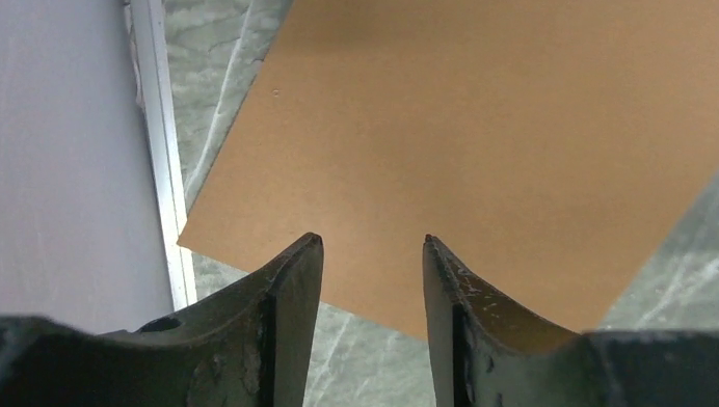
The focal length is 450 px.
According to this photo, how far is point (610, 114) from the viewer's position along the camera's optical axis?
28.4cm

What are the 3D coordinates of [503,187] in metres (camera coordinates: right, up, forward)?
(0.097, 0.011, 0.296)

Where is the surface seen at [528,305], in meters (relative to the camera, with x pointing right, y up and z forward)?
(0.128, -0.077, 0.333)

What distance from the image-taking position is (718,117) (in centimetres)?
29.3

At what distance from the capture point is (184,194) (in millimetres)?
278

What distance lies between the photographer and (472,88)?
0.270 m

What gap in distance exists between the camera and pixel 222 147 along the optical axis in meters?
0.270

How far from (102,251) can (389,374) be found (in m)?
0.214

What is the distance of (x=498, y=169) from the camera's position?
0.291 meters

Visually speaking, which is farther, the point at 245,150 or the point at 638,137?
the point at 638,137

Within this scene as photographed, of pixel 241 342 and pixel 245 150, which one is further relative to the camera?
pixel 245 150

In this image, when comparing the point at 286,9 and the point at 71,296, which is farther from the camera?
the point at 71,296

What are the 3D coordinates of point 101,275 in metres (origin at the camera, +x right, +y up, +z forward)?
(-0.159, -0.044, 0.287)

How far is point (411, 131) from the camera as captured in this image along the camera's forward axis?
27.7cm

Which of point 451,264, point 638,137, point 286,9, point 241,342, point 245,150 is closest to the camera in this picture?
point 241,342

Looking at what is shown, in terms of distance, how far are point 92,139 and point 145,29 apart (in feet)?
0.225

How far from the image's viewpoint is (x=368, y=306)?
1.049 feet

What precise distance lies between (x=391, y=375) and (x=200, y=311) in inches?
11.31

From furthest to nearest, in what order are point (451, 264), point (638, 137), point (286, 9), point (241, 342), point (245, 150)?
1. point (638, 137)
2. point (245, 150)
3. point (286, 9)
4. point (451, 264)
5. point (241, 342)

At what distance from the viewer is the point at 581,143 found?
290 mm

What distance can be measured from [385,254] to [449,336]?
217mm

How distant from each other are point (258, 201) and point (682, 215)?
30.7 centimetres

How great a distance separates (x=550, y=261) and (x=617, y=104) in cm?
11.8
